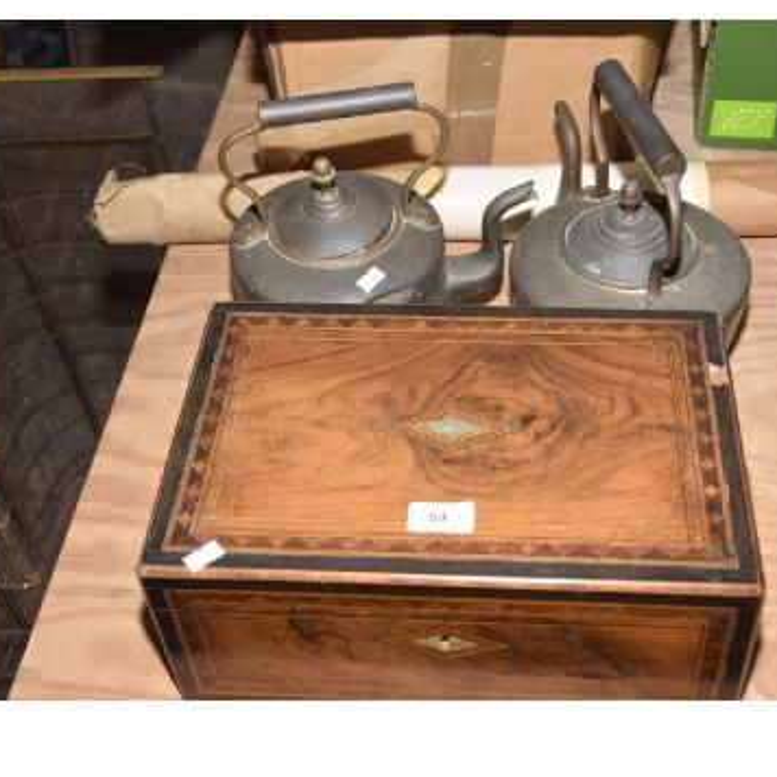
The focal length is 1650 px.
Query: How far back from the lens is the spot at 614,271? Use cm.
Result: 103 cm
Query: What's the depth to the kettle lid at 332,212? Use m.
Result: 1.04 m
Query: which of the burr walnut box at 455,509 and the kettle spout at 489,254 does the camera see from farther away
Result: The kettle spout
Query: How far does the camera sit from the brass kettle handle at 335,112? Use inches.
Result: 40 in
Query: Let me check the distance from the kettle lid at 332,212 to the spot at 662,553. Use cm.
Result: 31 cm
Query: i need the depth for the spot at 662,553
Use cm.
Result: 88 cm
